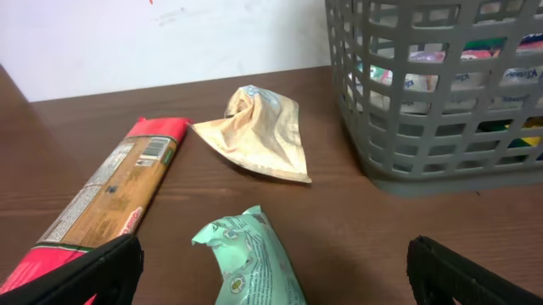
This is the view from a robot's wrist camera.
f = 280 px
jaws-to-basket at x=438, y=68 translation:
Right 0.12 meters, up 0.04 meters and forward 0.13 meters
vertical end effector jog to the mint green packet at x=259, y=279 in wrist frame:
Down 0.10 meters
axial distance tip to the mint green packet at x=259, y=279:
0.07 meters
